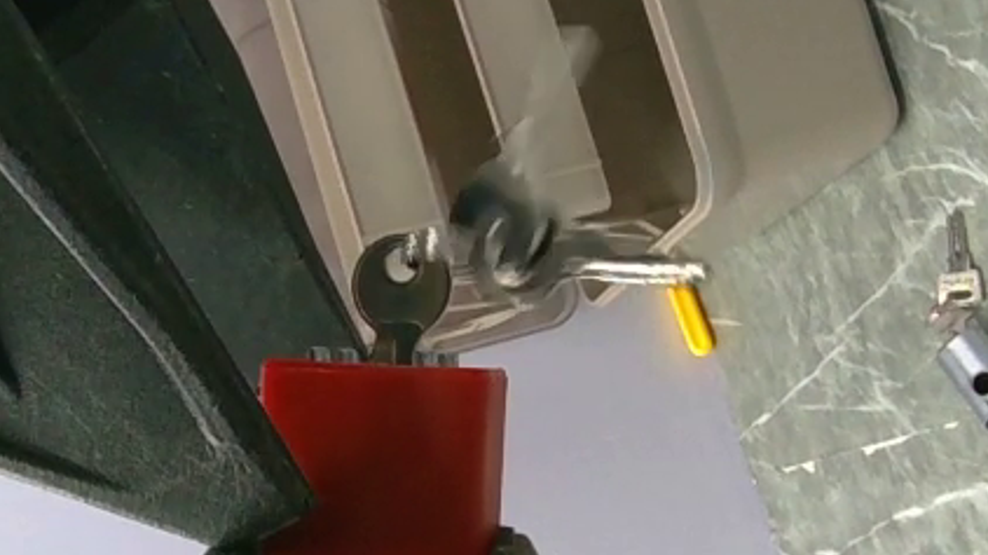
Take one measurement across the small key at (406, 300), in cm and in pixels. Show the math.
Real size ≈ 1.4 cm
Endpoints: (354, 300), (448, 300)
Size in the image = 448 - 354 = 94 px
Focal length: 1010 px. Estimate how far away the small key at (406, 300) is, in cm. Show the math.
Distance = focal length * real size / size in the image = 1010 * 1.4 / 94 = 15.0 cm
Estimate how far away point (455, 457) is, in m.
0.135
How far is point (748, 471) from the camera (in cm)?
74.0
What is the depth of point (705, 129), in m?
0.423
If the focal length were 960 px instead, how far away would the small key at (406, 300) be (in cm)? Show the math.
Distance = focal length * real size / size in the image = 960 * 1.4 / 94 = 14.3 cm
